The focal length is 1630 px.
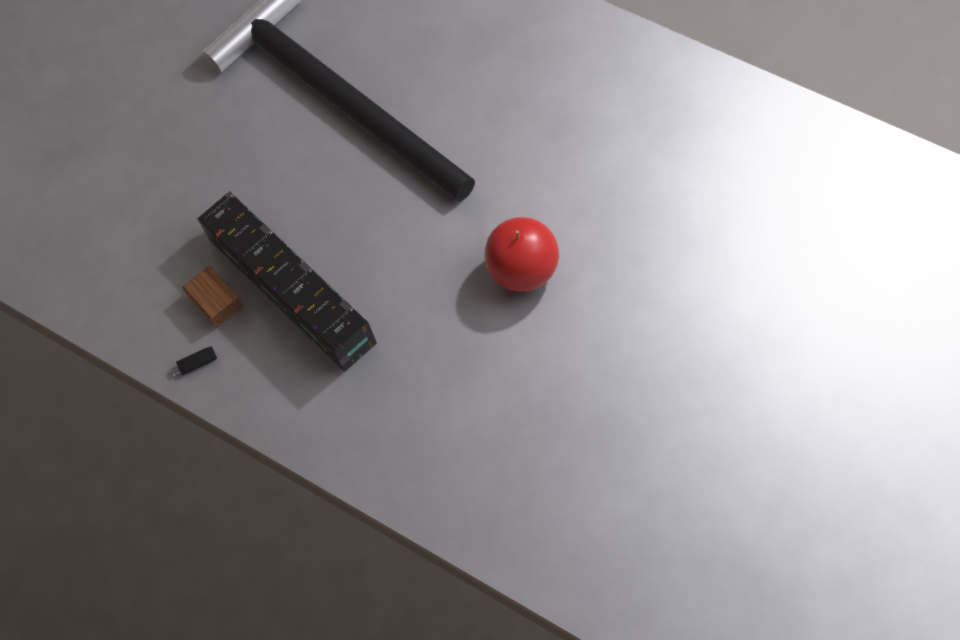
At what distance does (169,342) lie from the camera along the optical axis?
144.5cm

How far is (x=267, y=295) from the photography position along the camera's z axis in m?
1.445

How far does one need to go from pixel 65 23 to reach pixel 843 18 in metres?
1.120

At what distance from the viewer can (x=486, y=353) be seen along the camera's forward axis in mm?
1403

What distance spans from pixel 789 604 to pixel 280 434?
447mm

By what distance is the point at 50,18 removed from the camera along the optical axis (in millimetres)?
1620

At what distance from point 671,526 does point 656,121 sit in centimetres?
38.7

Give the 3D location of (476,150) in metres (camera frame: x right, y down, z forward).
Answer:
(-0.003, -0.156, 1.494)

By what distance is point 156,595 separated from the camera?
200.3 centimetres

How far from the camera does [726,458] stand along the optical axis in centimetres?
133.6

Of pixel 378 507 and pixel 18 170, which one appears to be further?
pixel 18 170

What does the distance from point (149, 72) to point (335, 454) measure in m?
0.451

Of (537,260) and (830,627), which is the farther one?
(537,260)

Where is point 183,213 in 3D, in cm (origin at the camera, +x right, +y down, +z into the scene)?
(-27.4, -9.8, 150.2)

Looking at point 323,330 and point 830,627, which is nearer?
point 830,627

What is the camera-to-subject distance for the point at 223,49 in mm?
1548

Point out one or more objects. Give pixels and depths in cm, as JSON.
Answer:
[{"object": "block", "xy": [213, 296], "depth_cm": 143.5}, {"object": "plug", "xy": [194, 361], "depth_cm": 142.5}]

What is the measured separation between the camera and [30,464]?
2101mm
